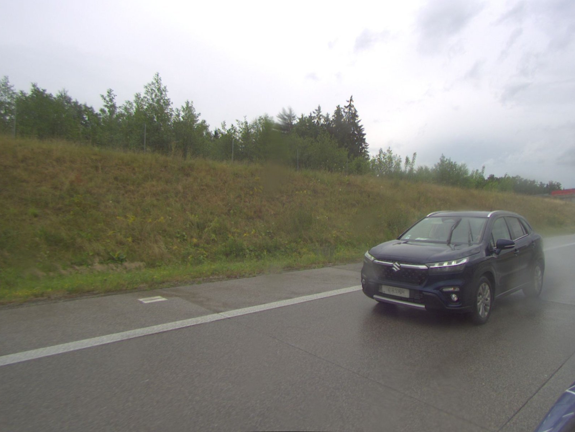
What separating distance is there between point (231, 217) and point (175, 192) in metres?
2.53

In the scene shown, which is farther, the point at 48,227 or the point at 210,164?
the point at 210,164

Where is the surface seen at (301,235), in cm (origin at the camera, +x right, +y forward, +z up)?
(64, 1591, -85)

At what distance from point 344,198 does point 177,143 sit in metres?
10.3

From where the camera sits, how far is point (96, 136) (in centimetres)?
1813

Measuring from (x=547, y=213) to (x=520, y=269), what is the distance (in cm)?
5008

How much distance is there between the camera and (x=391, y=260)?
568 centimetres

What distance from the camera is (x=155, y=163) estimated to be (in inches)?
640

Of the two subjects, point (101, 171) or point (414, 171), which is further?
point (414, 171)

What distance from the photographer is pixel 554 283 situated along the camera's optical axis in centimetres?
755

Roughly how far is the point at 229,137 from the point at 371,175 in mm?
11567

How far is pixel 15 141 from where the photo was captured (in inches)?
533

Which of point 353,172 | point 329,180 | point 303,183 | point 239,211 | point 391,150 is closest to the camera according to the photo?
point 239,211

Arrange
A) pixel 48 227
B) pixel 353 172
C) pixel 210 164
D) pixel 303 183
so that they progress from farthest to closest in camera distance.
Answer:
pixel 353 172
pixel 303 183
pixel 210 164
pixel 48 227

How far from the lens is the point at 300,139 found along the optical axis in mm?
25599

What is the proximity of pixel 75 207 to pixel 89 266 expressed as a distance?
11.1 ft

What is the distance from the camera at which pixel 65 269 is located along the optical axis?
8602mm

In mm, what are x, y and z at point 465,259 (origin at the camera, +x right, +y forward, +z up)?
(2469, 4936, -575)

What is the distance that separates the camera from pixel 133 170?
50.2ft

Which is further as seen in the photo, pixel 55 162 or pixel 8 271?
pixel 55 162

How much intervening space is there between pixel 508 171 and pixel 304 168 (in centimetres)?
4529

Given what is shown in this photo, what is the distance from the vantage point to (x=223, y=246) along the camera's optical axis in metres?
13.0

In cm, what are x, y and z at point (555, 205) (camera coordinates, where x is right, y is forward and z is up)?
(4058, 5367, 158)
